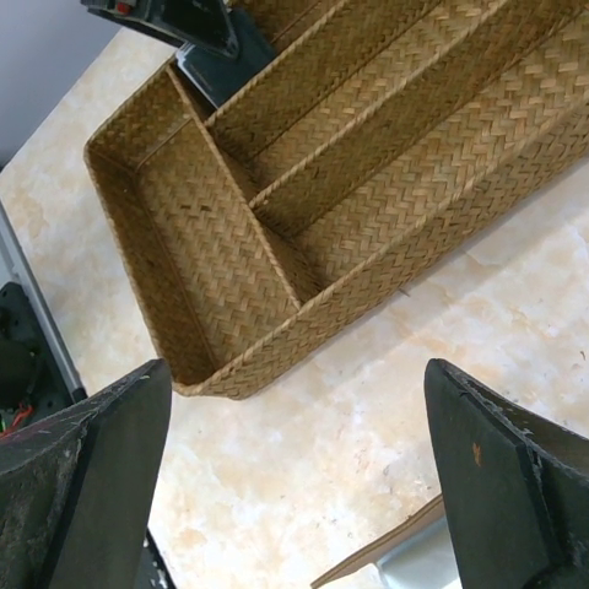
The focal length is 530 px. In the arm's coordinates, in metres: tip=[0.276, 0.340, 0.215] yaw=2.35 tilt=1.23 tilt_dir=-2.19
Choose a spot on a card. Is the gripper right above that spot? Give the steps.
Card: pixel (420, 568)
Where the gripper would land: (443, 426)
Gap right in the image ≈ -0.019 m
Gap up in the image ≈ -0.081 m
Image right, in the arm's axes = (cos(yaw), sin(yaw)) = (cos(2.35), sin(2.35)) = (-0.703, 0.711)
Image up, in the arm's axes = (-sin(yaw), cos(yaw)) = (-0.711, -0.703)
Move = gap right * image right + gap up * image up = -0.019 * (-0.703, 0.711) + (-0.081) * (-0.711, -0.703) = (0.071, 0.043) m
New position = tip + move = (0.276, 0.340) + (0.071, 0.043) = (0.347, 0.383) m
Length of the move = sqrt(0.071^2 + 0.043^2) = 0.083 m
Lined up (within 0.02 m)? 0.083 >= 0.02, so no
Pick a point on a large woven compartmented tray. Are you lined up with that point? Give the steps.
Large woven compartmented tray: pixel (479, 183)
Where the gripper would land: (443, 426)
Gap right in the image ≈ 0.042 m
Gap up in the image ≈ 0.119 m
Image right, in the arm's axes = (cos(yaw), sin(yaw)) = (cos(2.35), sin(2.35)) = (-0.703, 0.711)
Image up, in the arm's axes = (-sin(yaw), cos(yaw)) = (-0.711, -0.703)
Move = gap right * image right + gap up * image up = 0.042 * (-0.703, 0.711) + 0.119 * (-0.711, -0.703) = (-0.114, -0.054) m
New position = tip + move = (0.276, 0.340) + (-0.114, -0.054) = (0.162, 0.286) m
Length of the move = sqrt((-0.114)^2 + (-0.054)^2) = 0.126 m
Lined up (within 0.02 m)? 0.126 >= 0.02, so no
